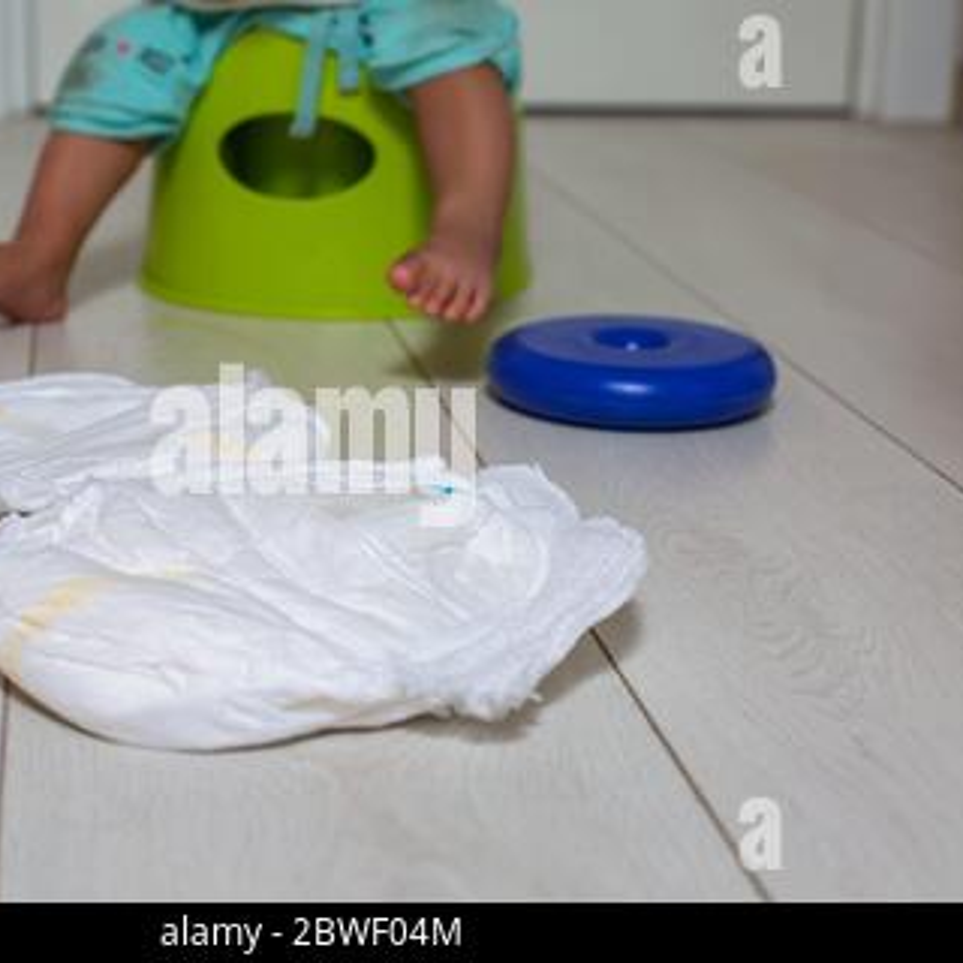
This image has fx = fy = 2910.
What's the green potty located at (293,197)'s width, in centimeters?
26 centimeters
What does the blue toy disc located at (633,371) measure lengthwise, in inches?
7 inches
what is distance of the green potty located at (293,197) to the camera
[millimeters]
2133 millimeters
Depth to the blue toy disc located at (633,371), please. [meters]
1.72 meters
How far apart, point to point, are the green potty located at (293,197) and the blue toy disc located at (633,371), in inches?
19 inches
